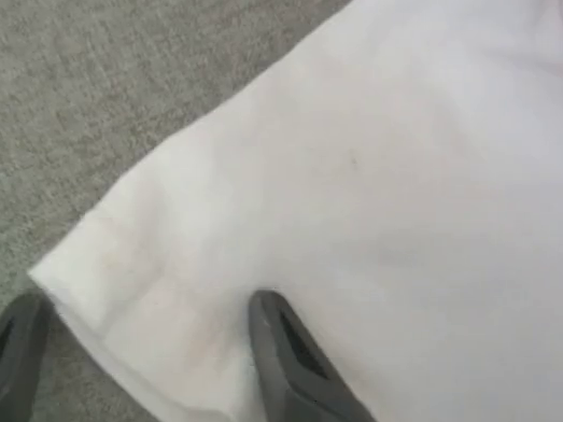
Which has the larger distance to the camera, pixel (215, 279) or pixel (544, 36)?
Pixel (544, 36) lies farther out.

In this picture, how far from the camera is pixel (225, 298)? Roughly is fine.
Approximately 10 cm.

What's the depth of pixel (131, 229) in this frame? Roughly is fine.
The depth is 10 cm.

Roughly how far is pixel (544, 36) from pixel (225, 298) in the actual scene? Roughly is fine.
Best guess: 9 cm.

Distance of pixel (505, 100) relative to pixel (131, 229)? Roughly is fine.
Around 8 cm.

Depth to pixel (505, 100), please. Roughly is fine.
12 cm or so.

